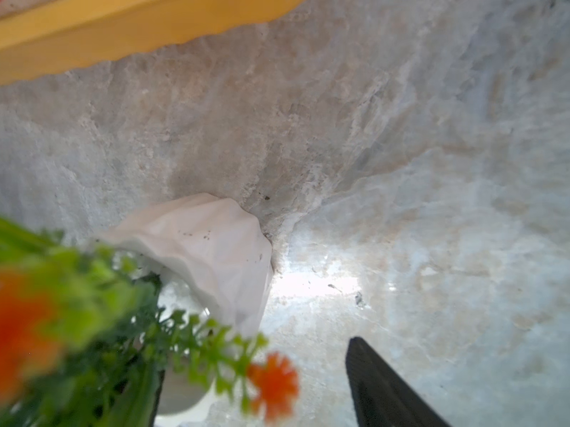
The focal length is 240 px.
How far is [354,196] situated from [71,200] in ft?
0.72

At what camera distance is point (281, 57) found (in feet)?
0.48

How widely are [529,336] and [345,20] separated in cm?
21.2

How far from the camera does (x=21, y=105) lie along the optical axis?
16.7 cm

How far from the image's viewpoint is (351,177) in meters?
0.16

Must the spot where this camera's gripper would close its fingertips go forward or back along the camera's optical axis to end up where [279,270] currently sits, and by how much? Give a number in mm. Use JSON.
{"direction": "forward", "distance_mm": 79}

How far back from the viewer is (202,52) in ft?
0.49

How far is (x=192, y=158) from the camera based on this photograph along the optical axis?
0.537 feet

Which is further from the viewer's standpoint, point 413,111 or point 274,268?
point 274,268

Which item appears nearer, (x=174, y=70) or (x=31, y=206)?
(x=174, y=70)

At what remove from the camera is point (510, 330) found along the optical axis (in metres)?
0.17

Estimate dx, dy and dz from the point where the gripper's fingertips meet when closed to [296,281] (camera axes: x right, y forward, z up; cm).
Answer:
(1.7, 8.0, 0.5)

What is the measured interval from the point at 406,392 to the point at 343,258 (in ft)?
0.33

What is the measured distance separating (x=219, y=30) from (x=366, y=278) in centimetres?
17.6

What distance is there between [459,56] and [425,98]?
0.02 metres

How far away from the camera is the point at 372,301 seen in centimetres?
17.2

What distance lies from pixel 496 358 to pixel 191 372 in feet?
0.64

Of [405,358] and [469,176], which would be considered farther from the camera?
[405,358]

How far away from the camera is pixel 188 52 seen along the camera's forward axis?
0.15 metres

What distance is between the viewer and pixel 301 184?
0.16 m

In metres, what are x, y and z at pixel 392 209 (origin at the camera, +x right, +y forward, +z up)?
(0.066, 0.159, 0.003)

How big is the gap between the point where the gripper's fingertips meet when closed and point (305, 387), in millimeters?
125

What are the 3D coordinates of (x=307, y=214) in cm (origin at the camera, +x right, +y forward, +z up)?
(1.4, 16.4, -0.1)

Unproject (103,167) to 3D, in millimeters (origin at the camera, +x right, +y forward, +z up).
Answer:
(-140, 171, 33)

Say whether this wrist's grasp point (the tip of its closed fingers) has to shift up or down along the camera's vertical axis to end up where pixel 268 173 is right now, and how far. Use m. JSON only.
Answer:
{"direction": "up", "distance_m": 0.076}
